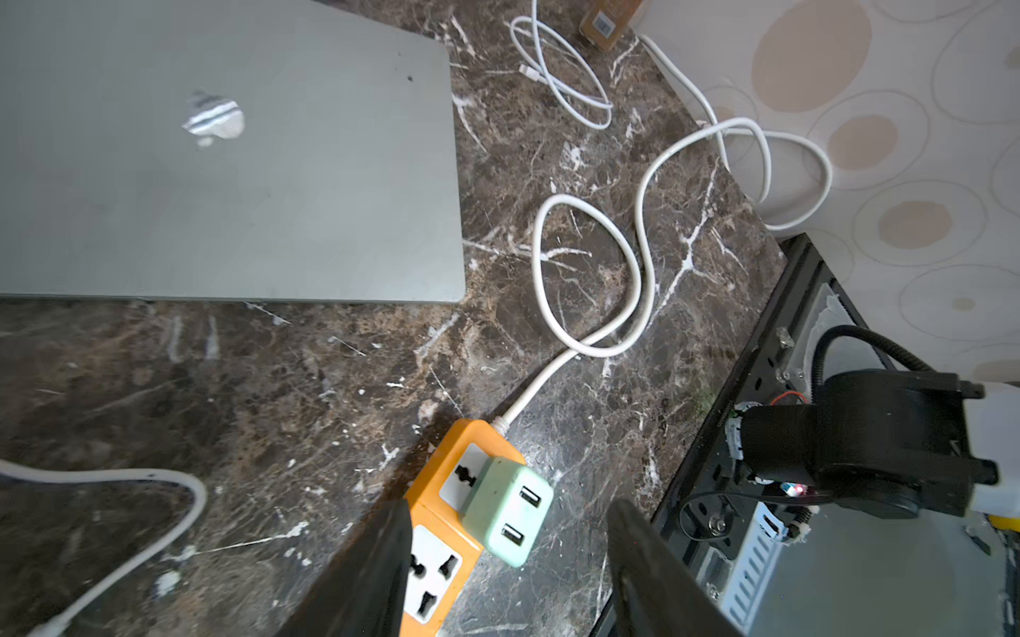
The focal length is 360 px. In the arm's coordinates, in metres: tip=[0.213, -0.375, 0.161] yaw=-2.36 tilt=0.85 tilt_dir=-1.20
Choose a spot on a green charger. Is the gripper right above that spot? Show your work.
Green charger: pixel (508, 502)
Going straight down, the gripper lands at: (407, 469)
Error right in the image ≈ 0.037 m
Error up in the image ≈ -0.010 m
Image right, in the arm's axes = (cos(yaw), sin(yaw)) = (cos(-2.36), sin(-2.36)) = (-0.710, -0.704)
Image up, in the arm's axes = (-sin(yaw), cos(yaw)) = (0.704, -0.710)
Move = error right × image right + error up × image up = 0.037 × (-0.710, -0.704) + (-0.010) × (0.704, -0.710) = (-0.033, -0.019) m
Goal = tip + move = (0.213, -0.375) + (-0.033, -0.019) = (0.180, -0.394) m
Length of the move = √((-0.033)² + (-0.019)²) = 0.038 m
Lined up (within 0.02 m)? 0.038 ≥ 0.02, so no
